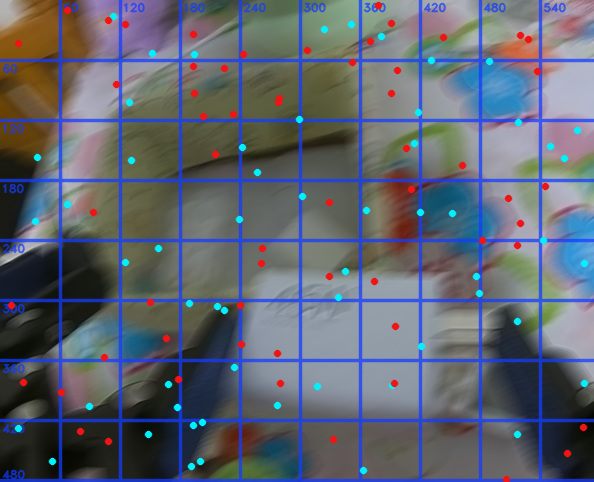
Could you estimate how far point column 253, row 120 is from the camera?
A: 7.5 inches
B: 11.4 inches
B
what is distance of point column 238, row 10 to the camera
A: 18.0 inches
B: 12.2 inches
A
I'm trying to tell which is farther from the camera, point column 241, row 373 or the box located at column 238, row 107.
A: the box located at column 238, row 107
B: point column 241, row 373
A
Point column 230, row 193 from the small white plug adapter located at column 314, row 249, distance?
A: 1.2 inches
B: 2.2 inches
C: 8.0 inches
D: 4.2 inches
D
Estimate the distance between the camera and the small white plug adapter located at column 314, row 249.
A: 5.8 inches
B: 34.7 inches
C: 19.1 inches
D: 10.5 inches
D
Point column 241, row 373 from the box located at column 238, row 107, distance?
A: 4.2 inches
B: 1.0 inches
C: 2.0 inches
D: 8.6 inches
D
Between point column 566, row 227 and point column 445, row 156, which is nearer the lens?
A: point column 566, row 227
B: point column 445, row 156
A
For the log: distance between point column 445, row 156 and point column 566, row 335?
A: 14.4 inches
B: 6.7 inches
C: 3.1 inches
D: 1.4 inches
B
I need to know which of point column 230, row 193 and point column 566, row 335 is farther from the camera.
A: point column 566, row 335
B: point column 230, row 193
B
